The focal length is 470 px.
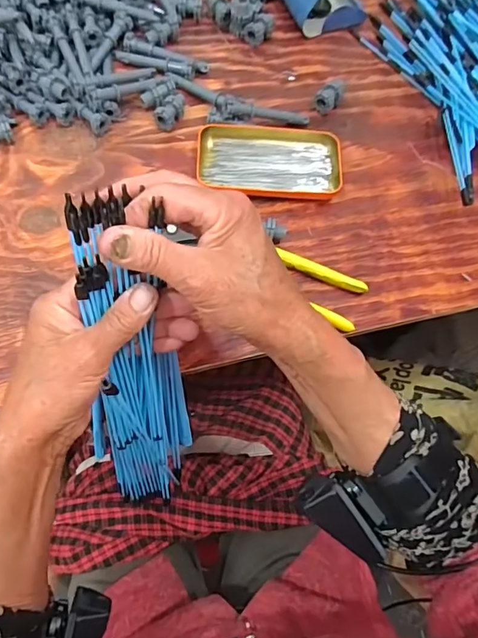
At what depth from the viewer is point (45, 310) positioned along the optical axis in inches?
11.24

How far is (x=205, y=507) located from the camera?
21.55 inches

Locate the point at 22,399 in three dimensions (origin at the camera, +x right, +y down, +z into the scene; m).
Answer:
(-0.127, 0.047, 0.268)

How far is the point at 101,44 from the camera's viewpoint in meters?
0.531

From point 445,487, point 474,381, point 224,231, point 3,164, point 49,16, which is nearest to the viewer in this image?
point 224,231

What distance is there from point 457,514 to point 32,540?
27.2cm

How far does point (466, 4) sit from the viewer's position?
0.557 m

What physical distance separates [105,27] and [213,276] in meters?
0.426

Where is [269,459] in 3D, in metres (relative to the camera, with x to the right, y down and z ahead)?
(0.036, 0.178, 0.595)

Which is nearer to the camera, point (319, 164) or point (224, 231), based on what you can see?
point (224, 231)

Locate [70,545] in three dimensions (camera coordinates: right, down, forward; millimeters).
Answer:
(-196, 263, 526)

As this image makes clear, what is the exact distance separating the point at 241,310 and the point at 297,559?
0.405 m

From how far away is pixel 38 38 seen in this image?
512 millimetres

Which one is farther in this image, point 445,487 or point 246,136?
point 246,136

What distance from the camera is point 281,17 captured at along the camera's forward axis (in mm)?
602

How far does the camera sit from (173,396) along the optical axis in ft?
1.380

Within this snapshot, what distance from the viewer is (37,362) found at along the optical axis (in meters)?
0.271

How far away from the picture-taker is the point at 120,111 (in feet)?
1.683

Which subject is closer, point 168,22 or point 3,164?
point 3,164

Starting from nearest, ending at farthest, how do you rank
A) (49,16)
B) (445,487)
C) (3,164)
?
(445,487), (3,164), (49,16)

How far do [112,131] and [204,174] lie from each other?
0.114 meters

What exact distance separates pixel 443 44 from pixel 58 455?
0.585 m

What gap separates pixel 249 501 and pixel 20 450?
13.88 inches
